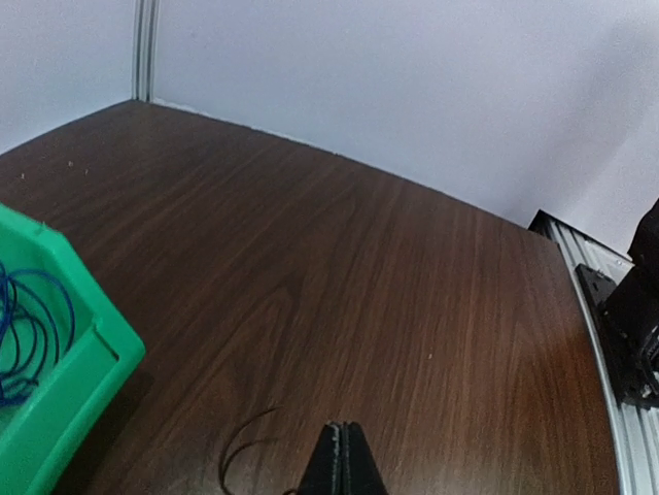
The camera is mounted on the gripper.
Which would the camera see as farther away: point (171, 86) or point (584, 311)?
point (171, 86)

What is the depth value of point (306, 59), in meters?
0.434

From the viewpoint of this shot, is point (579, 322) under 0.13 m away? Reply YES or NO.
NO

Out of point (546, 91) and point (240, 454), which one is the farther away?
point (546, 91)

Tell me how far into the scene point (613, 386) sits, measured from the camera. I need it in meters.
0.223

